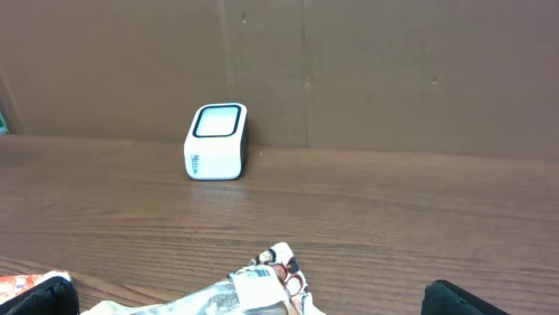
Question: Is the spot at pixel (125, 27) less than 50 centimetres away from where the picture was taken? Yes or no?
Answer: no

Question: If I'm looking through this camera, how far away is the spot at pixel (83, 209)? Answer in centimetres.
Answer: 50.4

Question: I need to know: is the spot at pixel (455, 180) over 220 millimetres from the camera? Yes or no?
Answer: yes

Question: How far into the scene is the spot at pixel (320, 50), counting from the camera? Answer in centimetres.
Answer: 58.2

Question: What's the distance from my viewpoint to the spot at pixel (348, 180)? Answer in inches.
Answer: 21.0

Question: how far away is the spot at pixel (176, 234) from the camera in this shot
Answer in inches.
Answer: 17.1

